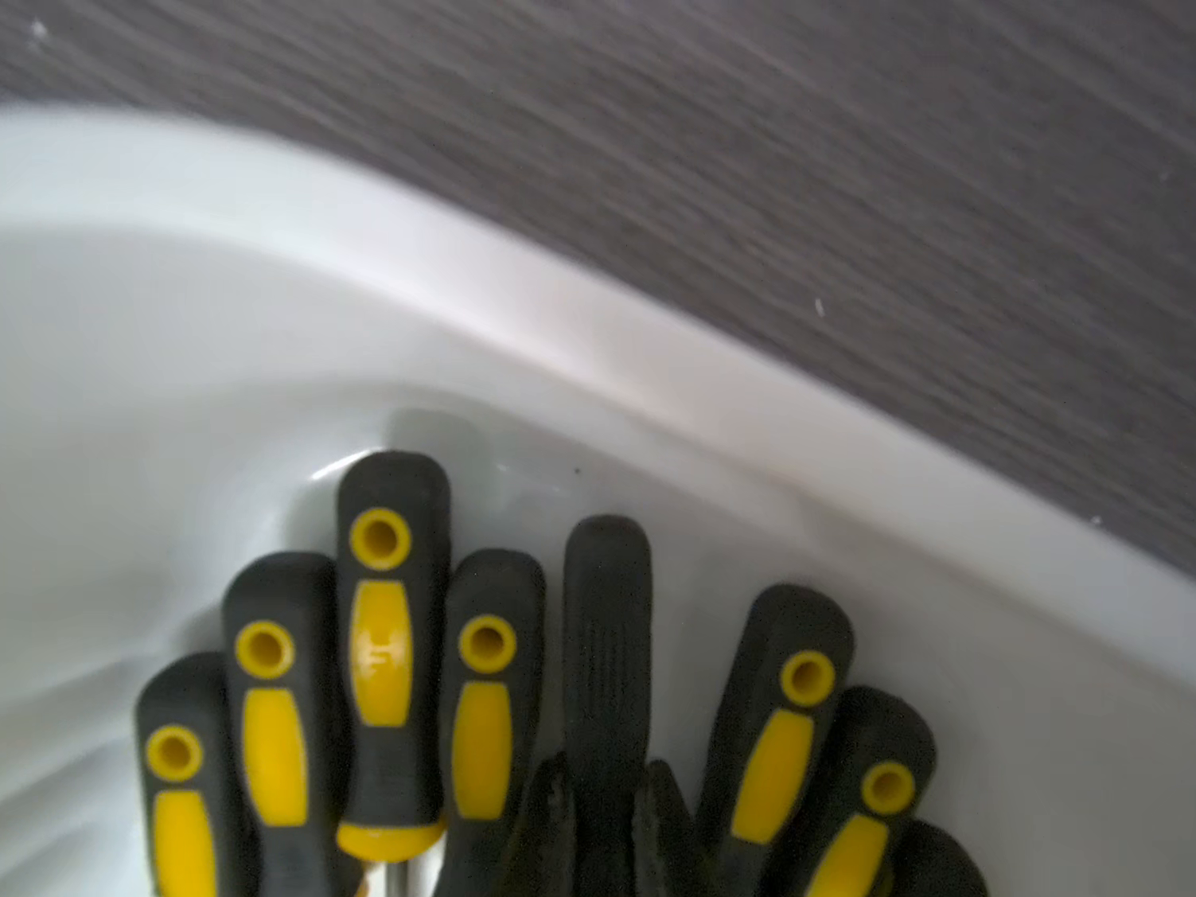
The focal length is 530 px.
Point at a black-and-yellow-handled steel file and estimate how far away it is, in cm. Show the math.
Location: (492, 658)
Edges: (439, 744), (531, 750)
Size in the image = √((531 − 439)² + (750 − 744)²) = 92 px
True size ≈ 1.4 cm
Depth = focal length × true size ÷ size in the image = 530 × 1.4 ÷ 92 = 8.1 cm
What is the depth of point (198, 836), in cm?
8.4
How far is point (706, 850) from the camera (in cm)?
8.9
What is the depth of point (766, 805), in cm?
8.7
